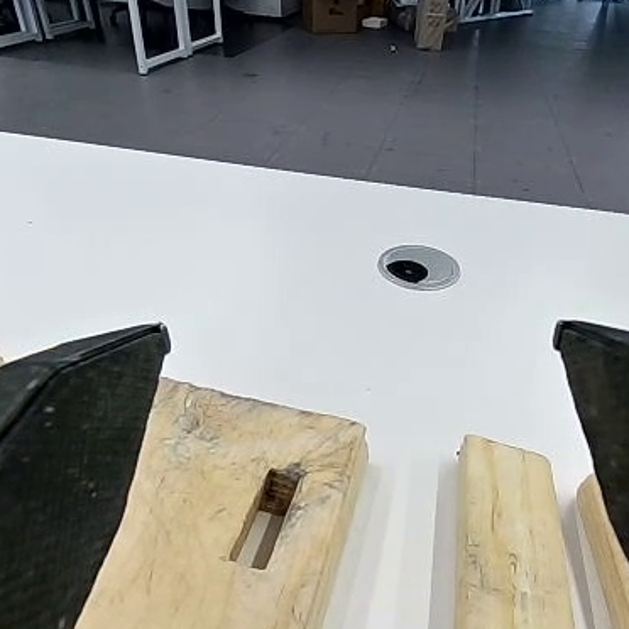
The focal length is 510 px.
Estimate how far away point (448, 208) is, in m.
0.441
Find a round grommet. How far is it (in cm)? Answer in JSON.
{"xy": [410, 266], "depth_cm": 36.7}
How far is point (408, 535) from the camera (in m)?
0.207
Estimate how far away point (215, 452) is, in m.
0.201
